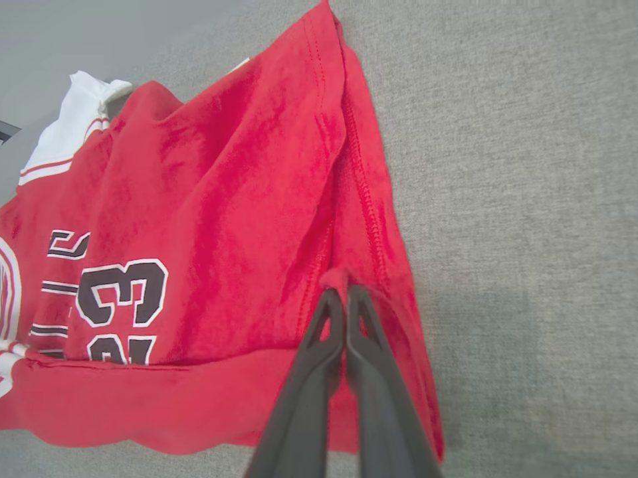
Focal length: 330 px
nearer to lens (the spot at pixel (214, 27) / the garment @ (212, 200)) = The garment @ (212, 200)
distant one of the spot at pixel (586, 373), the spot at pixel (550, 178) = The spot at pixel (550, 178)
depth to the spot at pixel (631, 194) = 11.1 cm
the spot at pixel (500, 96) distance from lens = 14.3 cm
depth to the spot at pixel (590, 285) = 11.0 cm
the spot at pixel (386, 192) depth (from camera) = 15.3 cm
